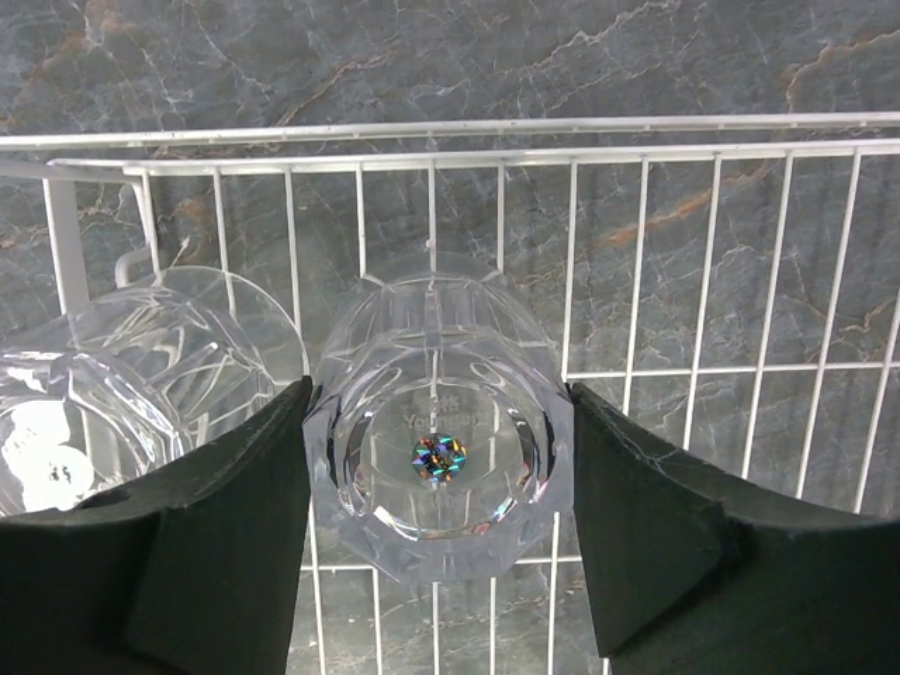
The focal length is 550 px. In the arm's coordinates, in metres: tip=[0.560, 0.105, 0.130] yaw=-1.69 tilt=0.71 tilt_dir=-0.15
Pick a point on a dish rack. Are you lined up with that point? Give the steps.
Dish rack: pixel (689, 134)
Spot straight below the gripper: (443, 401)
Offset right in the picture ≈ 0.111 m
Offset up in the picture ≈ 0.089 m
Picture right, in the arm's axes = (cos(yaw), sin(yaw)) = (cos(-1.69), sin(-1.69)) = (-0.119, -0.993)
Picture up, in the arm's axes = (-sin(yaw), cos(yaw)) = (0.993, -0.119)
Move = offset right * picture right + offset up * picture up = 0.111 * (-0.119, -0.993) + 0.089 * (0.993, -0.119) = (0.075, -0.121) m
Target = tip + move = (0.560, 0.105) + (0.075, -0.121) = (0.635, -0.016) m
Distance to move = sqrt(0.075^2 + (-0.121)^2) = 0.142 m
Lined up (within 0.02 m)? 0.142 >= 0.02, so no
